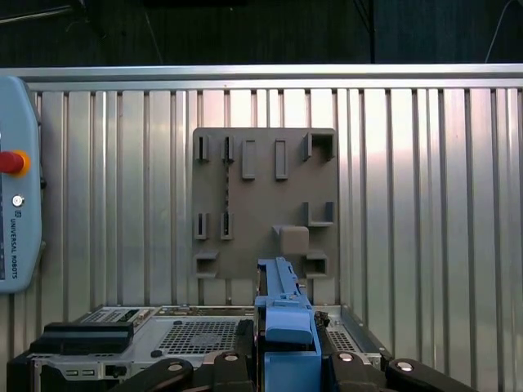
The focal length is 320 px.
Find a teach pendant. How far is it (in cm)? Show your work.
Position in the image: (16, 180)
Opposite edges: (22, 82), (22, 291)
Apparent span = 291 − 82 = 209 px
Real span ≈ 28.3 cm
Distance = focal length × real span / apparent span = 320 × 28.3 / 209 = 43.3 cm
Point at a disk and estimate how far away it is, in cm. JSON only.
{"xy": [284, 315], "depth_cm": 12.7}
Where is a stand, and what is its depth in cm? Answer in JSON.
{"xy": [265, 204], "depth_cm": 46.2}
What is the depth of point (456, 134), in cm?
47.3
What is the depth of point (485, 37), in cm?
132.0
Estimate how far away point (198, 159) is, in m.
0.449
